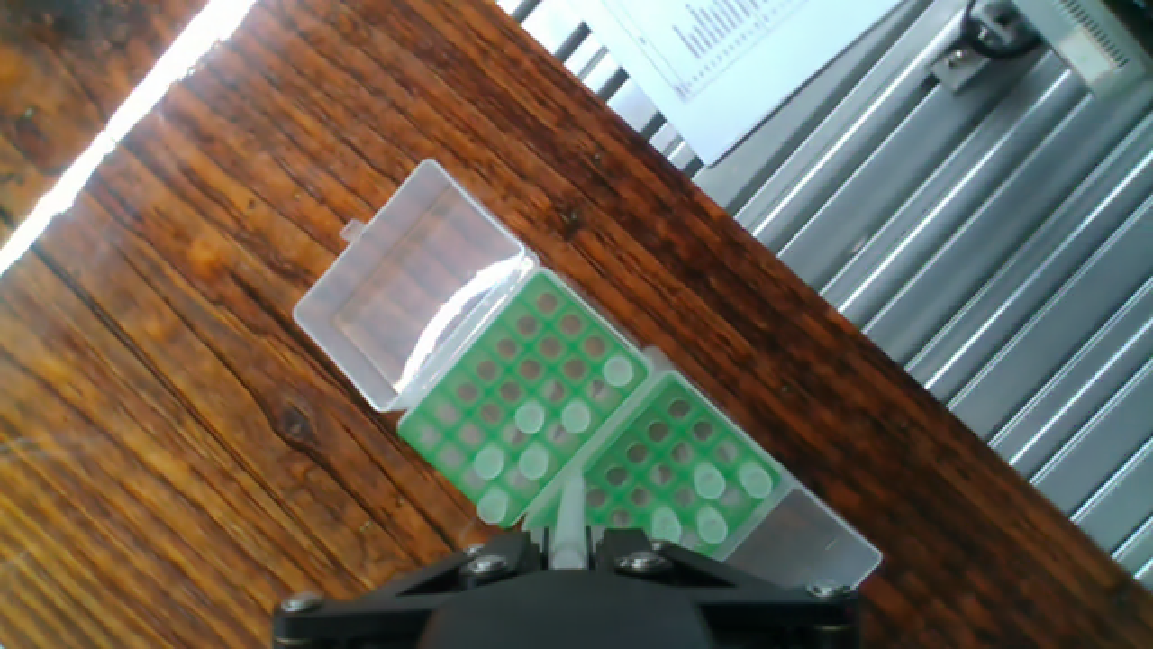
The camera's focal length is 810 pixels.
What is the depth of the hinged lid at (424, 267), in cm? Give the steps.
Actual span ~ 13.0 cm
Opposite edges: (336, 361), (482, 206)
Span in pixels = sqrt((482 - 336)**2 + (361 - 206)**2) = 213 px
Depth = focal length * actual span / span in pixels = 810 * 13.0 / 213 = 49.4 cm
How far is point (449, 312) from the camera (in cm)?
51.7
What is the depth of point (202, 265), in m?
0.575
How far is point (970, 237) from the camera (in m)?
0.549
